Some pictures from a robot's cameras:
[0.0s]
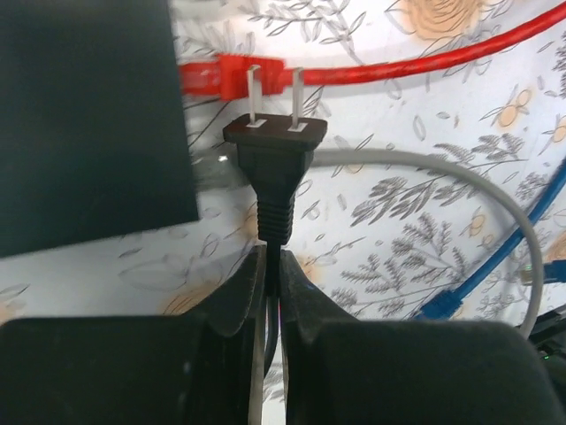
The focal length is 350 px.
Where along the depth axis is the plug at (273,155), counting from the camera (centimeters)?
10.0cm, roughly.

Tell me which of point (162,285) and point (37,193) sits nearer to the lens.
Point (37,193) is closest.

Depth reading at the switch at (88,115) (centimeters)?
Looks like 8.6cm.

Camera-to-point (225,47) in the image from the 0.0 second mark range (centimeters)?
It's roughly 11.3cm from the lens.

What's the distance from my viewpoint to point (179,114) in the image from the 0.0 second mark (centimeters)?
Close to 9.3cm.

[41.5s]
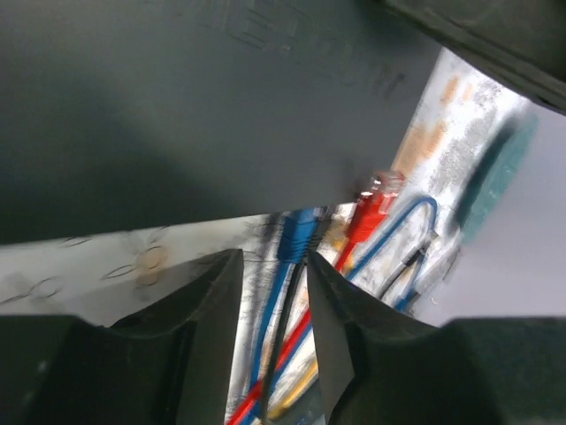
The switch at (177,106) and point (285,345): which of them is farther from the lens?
Point (285,345) is more distant.

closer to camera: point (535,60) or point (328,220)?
It looks like point (535,60) is nearer.

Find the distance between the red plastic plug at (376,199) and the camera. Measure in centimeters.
Estimated at 14.6cm.

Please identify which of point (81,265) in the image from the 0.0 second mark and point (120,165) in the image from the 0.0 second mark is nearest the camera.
That would be point (120,165) in the image from the 0.0 second mark.

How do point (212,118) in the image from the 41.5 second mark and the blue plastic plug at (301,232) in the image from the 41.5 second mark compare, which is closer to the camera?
Pretty sure it's point (212,118) in the image from the 41.5 second mark.

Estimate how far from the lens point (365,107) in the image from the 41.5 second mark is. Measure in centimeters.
About 12.2cm.

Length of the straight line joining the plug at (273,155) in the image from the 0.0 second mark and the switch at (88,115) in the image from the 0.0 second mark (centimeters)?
It comes to 4.9cm.

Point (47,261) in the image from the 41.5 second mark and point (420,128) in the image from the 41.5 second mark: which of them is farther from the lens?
I think point (420,128) in the image from the 41.5 second mark.

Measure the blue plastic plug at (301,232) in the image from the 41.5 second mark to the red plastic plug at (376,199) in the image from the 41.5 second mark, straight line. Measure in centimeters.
I get 3.5cm.

